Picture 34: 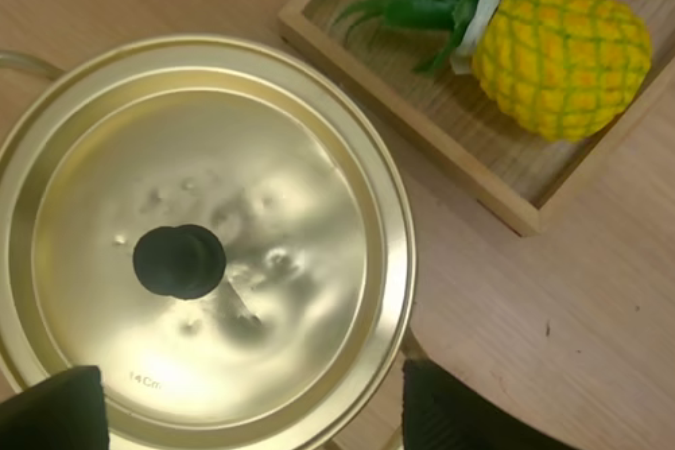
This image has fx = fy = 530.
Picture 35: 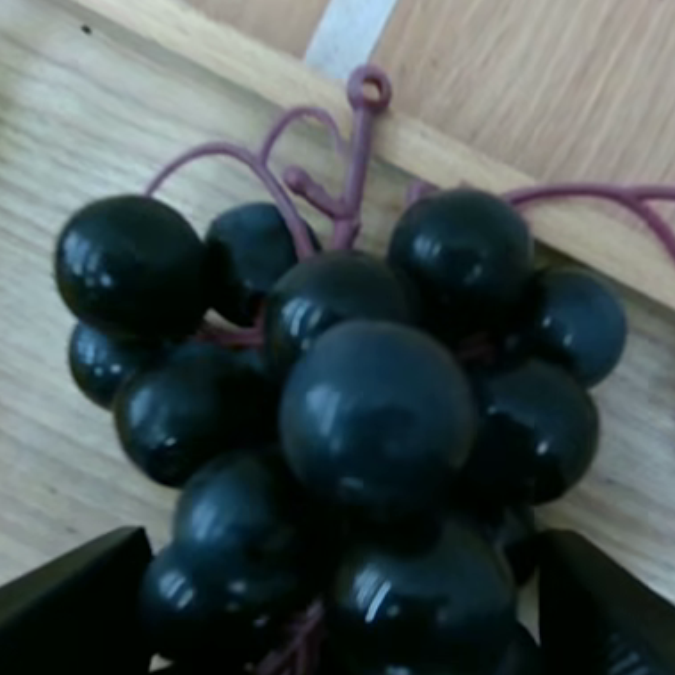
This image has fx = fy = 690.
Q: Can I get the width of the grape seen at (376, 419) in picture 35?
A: approximately 2.1 centimetres
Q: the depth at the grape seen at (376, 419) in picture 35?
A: approximately 6.8 centimetres
